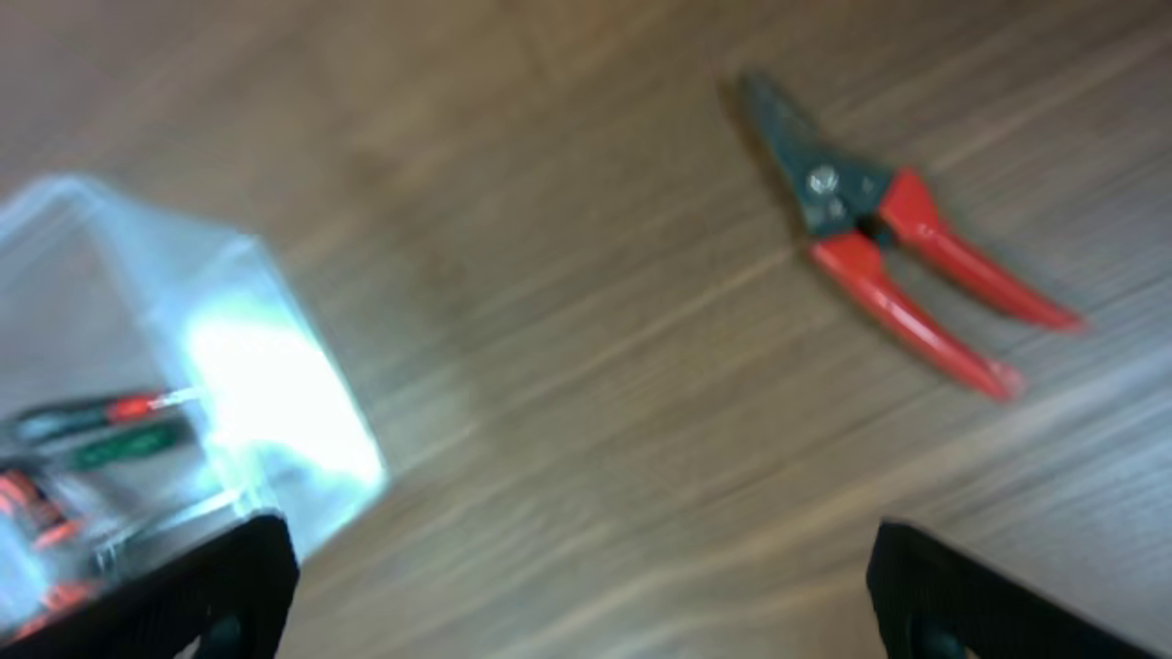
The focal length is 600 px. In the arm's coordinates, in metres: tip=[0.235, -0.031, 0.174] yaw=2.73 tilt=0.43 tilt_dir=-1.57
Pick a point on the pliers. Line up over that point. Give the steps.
Pliers: pixel (865, 200)
Going straight down, the gripper lands at: (655, 386)
Error right in the picture ~ 0.087 m
Error up in the picture ~ 0.083 m
Picture right, in the arm's axes = (cos(yaw), sin(yaw)) = (cos(2.73), sin(2.73)) = (-0.916, 0.400)
Picture up, in the arm's axes = (-sin(yaw), cos(yaw)) = (-0.400, -0.916)
Move = error right * picture right + error up * picture up = 0.087 * (-0.916, 0.400) + 0.083 * (-0.400, -0.916) = (-0.113, -0.041) m
New position = tip + move = (0.235, -0.031) + (-0.113, -0.041) = (0.122, -0.072) m
Length of the move = sqrt((-0.113)**2 + (-0.041)**2) = 0.120 m
Lined up already (within 0.02 m)? 0.120 >= 0.02, so no
